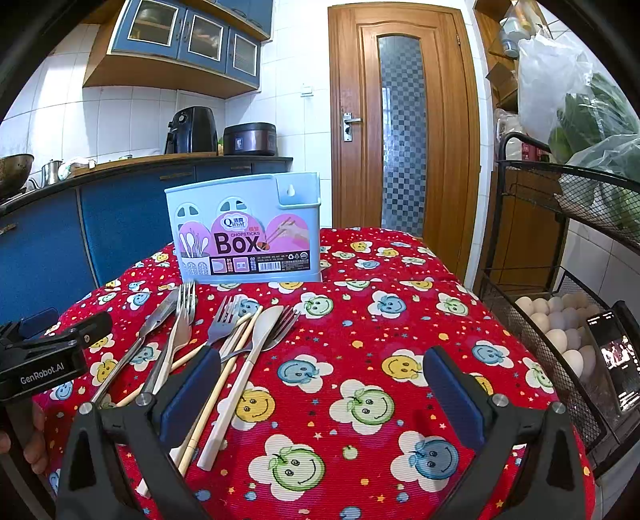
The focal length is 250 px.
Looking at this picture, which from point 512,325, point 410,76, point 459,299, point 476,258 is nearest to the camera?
point 459,299

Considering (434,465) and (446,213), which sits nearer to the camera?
(434,465)

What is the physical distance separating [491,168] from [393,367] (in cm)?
138.2

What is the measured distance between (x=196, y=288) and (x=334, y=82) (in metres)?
1.45

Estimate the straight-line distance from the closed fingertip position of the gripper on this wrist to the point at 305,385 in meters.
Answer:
0.04

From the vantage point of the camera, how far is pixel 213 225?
0.25 m

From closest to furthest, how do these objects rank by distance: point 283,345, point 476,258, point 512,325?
point 283,345 → point 512,325 → point 476,258

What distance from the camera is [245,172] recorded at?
3.468 ft

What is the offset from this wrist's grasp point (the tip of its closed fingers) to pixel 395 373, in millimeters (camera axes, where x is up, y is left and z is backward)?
(-31, -51, -28)

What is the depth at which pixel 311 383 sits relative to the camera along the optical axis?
0.15 metres

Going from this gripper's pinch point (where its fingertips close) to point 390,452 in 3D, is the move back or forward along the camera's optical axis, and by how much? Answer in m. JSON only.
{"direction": "back", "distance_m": 0.024}

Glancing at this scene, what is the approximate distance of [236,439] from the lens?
0.377 ft

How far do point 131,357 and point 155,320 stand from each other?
54mm

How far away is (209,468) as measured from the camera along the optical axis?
0.09m

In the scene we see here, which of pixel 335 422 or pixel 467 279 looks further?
pixel 467 279

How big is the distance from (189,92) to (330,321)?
1.66 metres

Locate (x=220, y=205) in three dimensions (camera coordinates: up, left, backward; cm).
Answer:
(8.1, 11.2, -24.9)

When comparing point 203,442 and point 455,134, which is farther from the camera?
point 455,134

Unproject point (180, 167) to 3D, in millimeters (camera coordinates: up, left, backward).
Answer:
(385, 488, -688)

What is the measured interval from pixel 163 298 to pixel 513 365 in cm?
35.7

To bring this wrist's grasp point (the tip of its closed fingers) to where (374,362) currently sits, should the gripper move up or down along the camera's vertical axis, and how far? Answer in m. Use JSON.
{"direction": "down", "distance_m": 0.026}

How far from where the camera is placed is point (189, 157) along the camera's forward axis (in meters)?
0.70

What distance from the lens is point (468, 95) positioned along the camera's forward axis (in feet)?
2.98

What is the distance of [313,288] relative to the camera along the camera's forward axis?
26.7 centimetres

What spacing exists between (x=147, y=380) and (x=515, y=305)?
442 millimetres

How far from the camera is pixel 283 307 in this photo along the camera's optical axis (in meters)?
0.23

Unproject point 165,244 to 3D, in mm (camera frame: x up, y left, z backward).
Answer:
(113, 525, -701)
